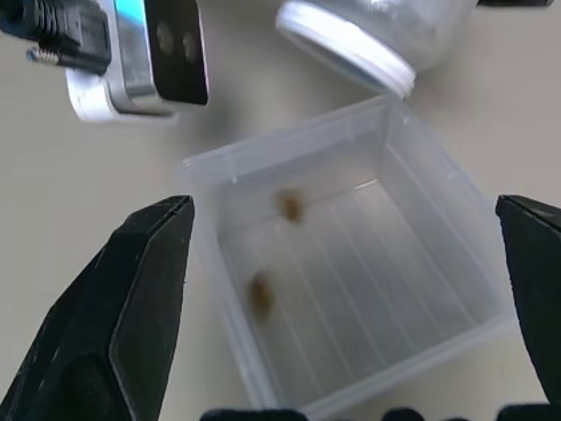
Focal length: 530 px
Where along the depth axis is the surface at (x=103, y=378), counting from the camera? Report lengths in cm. 8.2 cm
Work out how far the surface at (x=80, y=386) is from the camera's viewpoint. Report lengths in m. 0.080 m
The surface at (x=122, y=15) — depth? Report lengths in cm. 15.7 cm
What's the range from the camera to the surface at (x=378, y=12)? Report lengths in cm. 14.0 cm
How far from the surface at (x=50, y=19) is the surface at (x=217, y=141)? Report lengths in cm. 15.5 cm
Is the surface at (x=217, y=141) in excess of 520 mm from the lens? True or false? false
